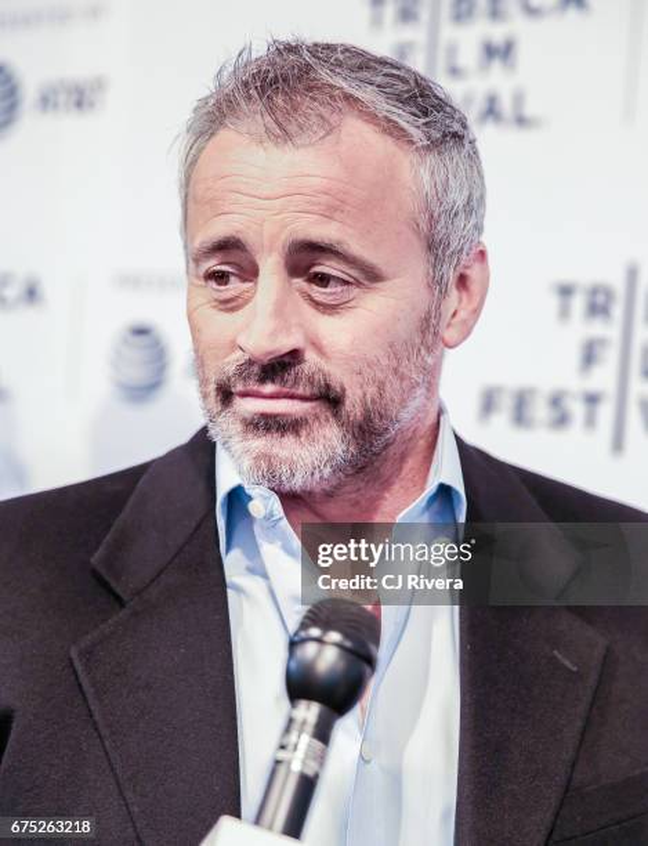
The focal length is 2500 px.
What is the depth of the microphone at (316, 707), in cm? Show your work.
Edges: (343, 598), (296, 840)
True size across the view ≈ 10.9 cm
Size in the image = √((343 − 296)² + (840 − 598)²) = 247 px
Depth = focal length × true size / size in the image = 2500 × 10.9 / 247 = 110.3 cm
